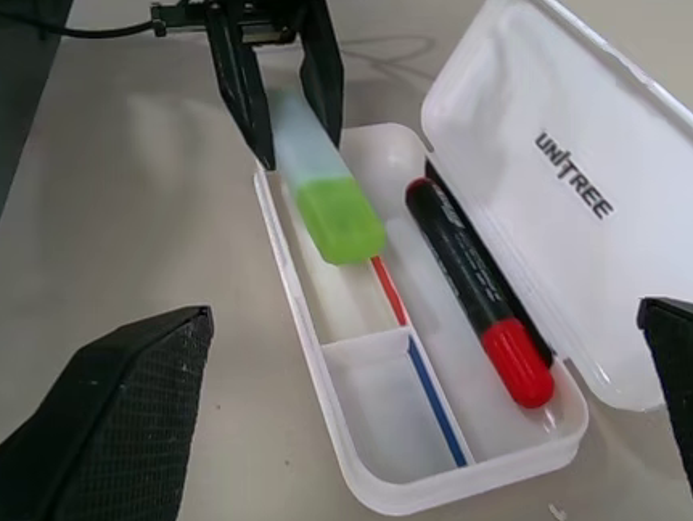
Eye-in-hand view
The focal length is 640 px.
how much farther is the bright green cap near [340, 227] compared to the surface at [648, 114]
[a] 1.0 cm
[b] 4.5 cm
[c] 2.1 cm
b

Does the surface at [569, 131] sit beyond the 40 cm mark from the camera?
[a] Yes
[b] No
b

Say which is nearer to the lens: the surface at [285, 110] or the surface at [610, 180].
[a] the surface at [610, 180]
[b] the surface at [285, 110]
a

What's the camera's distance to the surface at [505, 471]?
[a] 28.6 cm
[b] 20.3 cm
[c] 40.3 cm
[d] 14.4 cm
b

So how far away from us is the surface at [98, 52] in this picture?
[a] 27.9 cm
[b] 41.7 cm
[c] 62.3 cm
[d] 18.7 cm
b

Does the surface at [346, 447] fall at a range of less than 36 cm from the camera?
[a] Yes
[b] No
a

